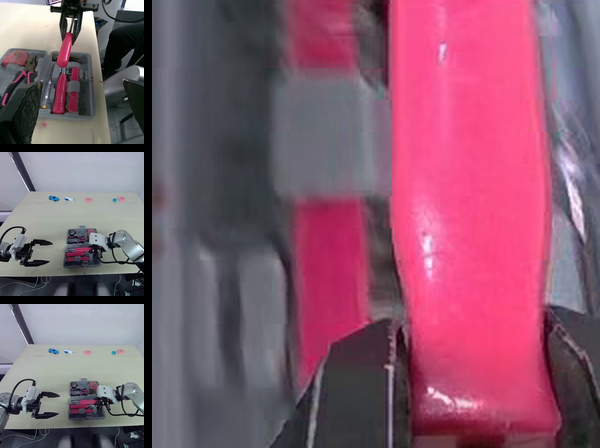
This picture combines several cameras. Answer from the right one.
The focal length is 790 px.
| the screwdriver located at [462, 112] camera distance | 4.0 in. |
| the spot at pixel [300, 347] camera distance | 6.6 in. |
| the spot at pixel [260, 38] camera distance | 7.8 in. |
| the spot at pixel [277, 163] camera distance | 7.2 in. |
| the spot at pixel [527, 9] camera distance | 4.4 in. |
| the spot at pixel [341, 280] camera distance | 6.7 in. |
